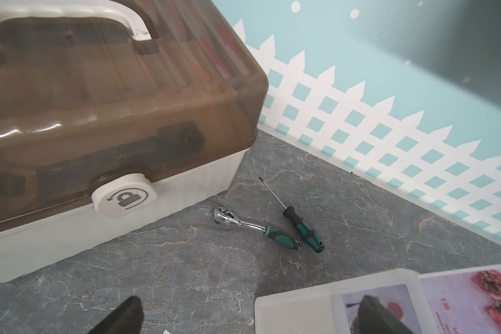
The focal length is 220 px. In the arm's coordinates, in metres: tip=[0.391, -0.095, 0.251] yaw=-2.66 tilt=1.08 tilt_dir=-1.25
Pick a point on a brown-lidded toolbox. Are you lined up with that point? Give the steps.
Brown-lidded toolbox: at (94, 94)
Spot straight below the gripper: (193, 330)
Gap right in the image ≈ -0.105 m
Gap up in the image ≈ 0.123 m
Image right, in the arm's axes = (cos(yaw), sin(yaw)) = (cos(-2.66), sin(-2.66)) = (-0.886, -0.463)
Image up, in the arm's axes = (-sin(yaw), cos(yaw)) = (0.463, -0.886)
Move = gap right × image right + gap up × image up = -0.105 × (-0.886, -0.463) + 0.123 × (0.463, -0.886) = (0.150, -0.060) m
Goal = tip + move = (0.391, -0.095) + (0.150, -0.060) = (0.541, -0.155) m
Distance to move = √(0.150² + (-0.060)²) = 0.162 m
Lined up (within 0.02 m)? 0.162 ≥ 0.02, so no
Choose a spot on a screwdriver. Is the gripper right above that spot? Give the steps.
Screwdriver: at (308, 234)
Spot straight below the gripper: (193, 330)
Gap right in the image ≈ 0.170 m
Gap up in the image ≈ 0.128 m
Image right, in the arm's axes = (cos(yaw), sin(yaw)) = (cos(-2.66), sin(-2.66)) = (-0.886, -0.463)
Image up, in the arm's axes = (-sin(yaw), cos(yaw)) = (0.463, -0.886)
Move = gap right × image right + gap up × image up = 0.170 × (-0.886, -0.463) + 0.128 × (0.463, -0.886) = (-0.091, -0.192) m
Goal = tip + move = (0.391, -0.095) + (-0.091, -0.192) = (0.300, -0.287) m
Distance to move = √((-0.091)² + (-0.192)²) = 0.212 m
Lined up (within 0.02 m)? 0.212 ≥ 0.02, so no
